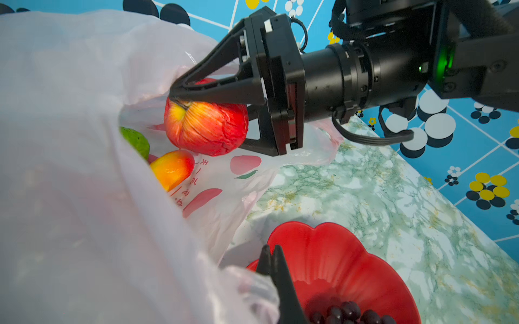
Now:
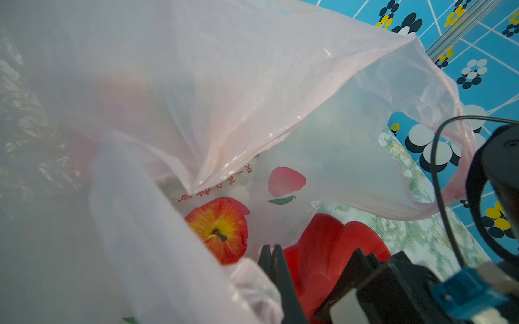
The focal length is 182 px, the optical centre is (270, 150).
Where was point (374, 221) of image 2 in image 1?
[354, 218]
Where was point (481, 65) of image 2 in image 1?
hidden
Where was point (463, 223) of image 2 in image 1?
[451, 201]
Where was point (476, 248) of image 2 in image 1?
[467, 224]
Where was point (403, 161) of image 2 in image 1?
[382, 152]
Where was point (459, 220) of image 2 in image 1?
[446, 200]
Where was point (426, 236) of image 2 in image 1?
[411, 222]
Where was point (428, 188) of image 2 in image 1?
[412, 175]
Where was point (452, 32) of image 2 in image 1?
hidden
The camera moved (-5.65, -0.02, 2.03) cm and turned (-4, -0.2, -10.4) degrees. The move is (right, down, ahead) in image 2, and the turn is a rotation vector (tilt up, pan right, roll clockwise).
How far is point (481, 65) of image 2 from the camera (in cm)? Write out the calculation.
Match in image 1: hidden, so can't triangulate
Depth by eye ~ 54.4 cm
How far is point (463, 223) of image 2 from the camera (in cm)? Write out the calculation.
Match in image 1: (451, 201)
Lens distortion: small
Without the rotation = (451, 201) rotated by (4, 0.2, 10.4) degrees = (437, 219)
Disparity in x = 437 - 463 = -26 px
Pixels from centre = 437 - 270 = 167 px
Depth = (focal length * move right - pixels from centre * move ahead) / disparity = (182 * (-5.65) - 167 * 2.03) / (-26) = (-1028.3 - 339.01) / (-26) = -1367.31 / (-26) = 52.6 cm
